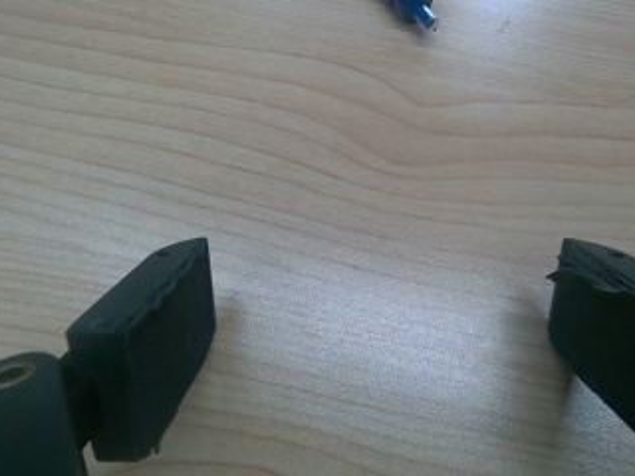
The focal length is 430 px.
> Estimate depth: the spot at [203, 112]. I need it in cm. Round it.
14 centimetres
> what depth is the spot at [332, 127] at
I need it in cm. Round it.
13 centimetres
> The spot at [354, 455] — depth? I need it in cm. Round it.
9 centimetres
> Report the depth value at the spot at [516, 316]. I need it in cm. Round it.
10 centimetres
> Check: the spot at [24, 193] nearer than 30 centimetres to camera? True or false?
true
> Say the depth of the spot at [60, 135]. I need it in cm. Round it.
14 centimetres
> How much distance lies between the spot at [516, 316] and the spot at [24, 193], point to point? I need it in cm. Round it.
14 centimetres
